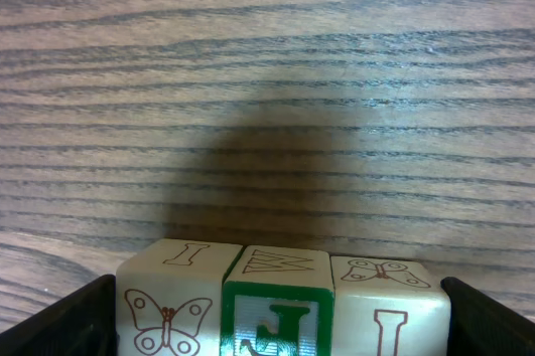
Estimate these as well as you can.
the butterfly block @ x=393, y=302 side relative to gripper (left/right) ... Right.
